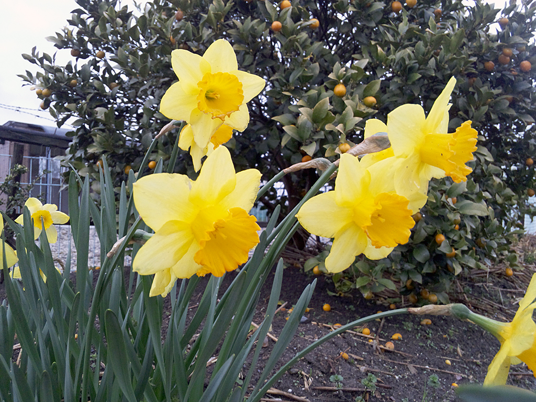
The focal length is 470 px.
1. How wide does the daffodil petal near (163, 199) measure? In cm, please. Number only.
3.7
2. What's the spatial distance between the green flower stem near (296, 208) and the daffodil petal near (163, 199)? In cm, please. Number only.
11.7
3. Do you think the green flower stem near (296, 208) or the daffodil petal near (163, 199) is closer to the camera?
daffodil petal
